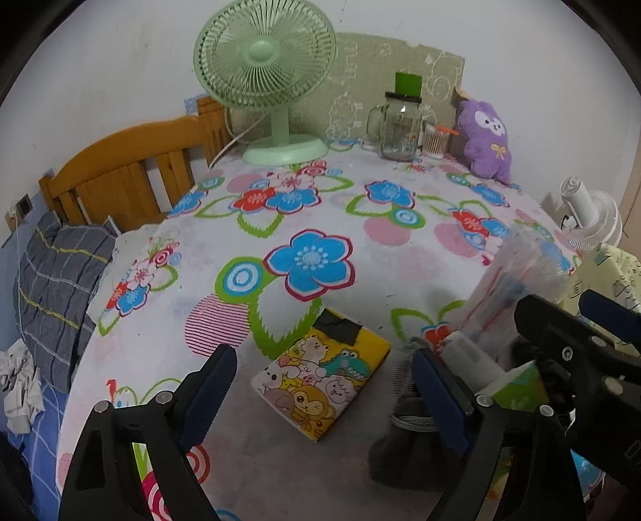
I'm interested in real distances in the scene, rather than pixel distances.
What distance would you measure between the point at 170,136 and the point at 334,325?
64.0 cm

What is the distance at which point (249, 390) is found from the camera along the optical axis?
0.15 metres

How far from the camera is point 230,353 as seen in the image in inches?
4.19

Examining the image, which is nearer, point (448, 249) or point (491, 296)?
point (491, 296)

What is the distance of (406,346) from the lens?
17.2 centimetres

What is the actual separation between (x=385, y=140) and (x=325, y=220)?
0.881 feet

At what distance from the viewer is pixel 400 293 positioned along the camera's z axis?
0.21 m

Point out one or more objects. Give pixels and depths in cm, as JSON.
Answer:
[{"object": "fan", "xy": [267, 80], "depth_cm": 26.7}]

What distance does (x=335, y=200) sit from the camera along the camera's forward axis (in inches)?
12.36

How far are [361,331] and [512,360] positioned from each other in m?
0.13

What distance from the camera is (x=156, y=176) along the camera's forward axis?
0.56 meters

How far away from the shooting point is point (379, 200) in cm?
31.6

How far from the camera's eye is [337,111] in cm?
48.4

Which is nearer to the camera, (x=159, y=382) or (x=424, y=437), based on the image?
(x=424, y=437)

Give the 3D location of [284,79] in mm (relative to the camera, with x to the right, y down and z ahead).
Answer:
(-57, -295, 270)

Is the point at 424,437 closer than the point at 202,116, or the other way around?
the point at 424,437

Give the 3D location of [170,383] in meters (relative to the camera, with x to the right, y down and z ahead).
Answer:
(-0.112, 0.076, 0.145)

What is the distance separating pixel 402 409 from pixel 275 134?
0.49 m
